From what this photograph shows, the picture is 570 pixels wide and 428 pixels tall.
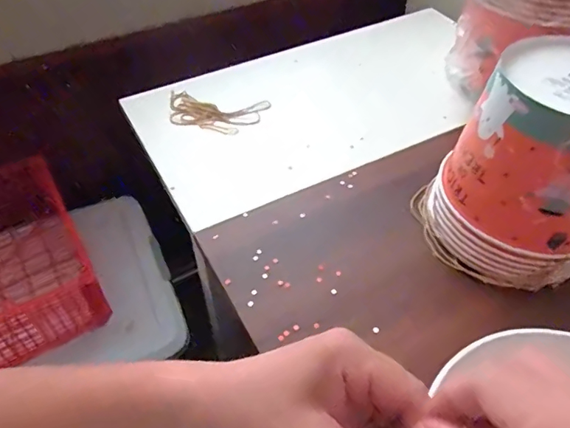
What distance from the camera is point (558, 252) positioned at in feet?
1.417

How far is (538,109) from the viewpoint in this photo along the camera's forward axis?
37.1 cm

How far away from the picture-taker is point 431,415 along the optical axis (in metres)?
0.203

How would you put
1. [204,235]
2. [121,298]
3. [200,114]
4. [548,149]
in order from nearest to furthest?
[548,149] < [204,235] < [200,114] < [121,298]

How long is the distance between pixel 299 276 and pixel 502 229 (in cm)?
19.2

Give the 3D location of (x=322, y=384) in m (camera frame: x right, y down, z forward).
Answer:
(0.017, 0.079, 0.223)

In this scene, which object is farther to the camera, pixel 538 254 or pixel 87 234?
pixel 87 234

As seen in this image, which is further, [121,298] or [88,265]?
[121,298]

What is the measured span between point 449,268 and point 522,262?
71mm

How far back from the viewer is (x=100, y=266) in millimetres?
1112

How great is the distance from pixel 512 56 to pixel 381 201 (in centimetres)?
19.2

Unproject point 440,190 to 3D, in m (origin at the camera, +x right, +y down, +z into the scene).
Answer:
(0.160, -0.024, 0.495)

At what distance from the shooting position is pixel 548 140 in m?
0.376

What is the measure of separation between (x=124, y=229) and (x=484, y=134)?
87.2 centimetres

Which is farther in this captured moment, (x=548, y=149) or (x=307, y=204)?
(x=307, y=204)

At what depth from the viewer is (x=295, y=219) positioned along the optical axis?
524mm

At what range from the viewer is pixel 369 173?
57.5 centimetres

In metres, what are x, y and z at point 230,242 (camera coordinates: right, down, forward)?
(-0.058, 0.030, 0.504)

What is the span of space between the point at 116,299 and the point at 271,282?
78.6cm

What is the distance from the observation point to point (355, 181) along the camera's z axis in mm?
564

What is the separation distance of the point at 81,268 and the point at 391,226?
2.371ft

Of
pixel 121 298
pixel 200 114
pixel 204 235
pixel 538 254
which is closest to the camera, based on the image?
pixel 538 254

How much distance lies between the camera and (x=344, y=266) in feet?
1.577
